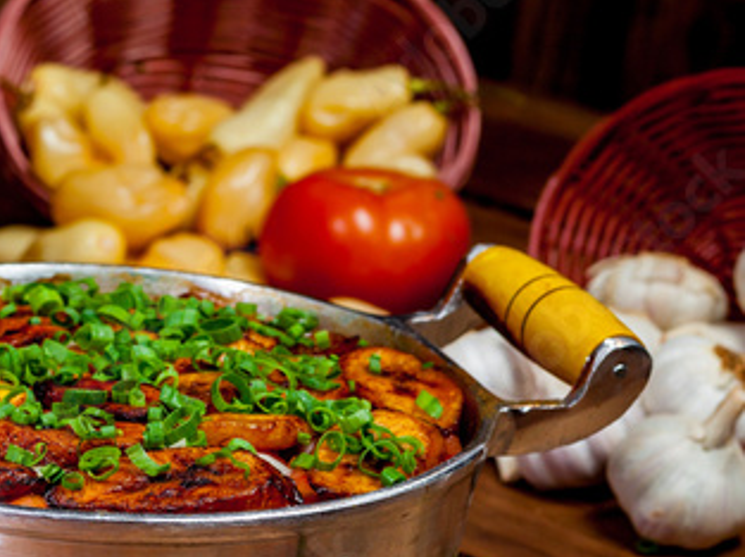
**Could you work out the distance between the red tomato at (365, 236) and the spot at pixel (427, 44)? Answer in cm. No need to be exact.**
The distance of the red tomato at (365, 236) from the spot at pixel (427, 44) is about 17 cm.

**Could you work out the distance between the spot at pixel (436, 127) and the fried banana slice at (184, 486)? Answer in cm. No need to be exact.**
The distance of the spot at pixel (436, 127) from the fried banana slice at (184, 486) is about 39 cm.

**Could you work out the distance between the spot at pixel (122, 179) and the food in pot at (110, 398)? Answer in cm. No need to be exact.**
The distance of the spot at pixel (122, 179) from the food in pot at (110, 398) is about 25 cm.

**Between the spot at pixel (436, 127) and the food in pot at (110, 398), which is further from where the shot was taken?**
Comparing the food in pot at (110, 398) with the spot at pixel (436, 127), the object at greater depth is the spot at pixel (436, 127).

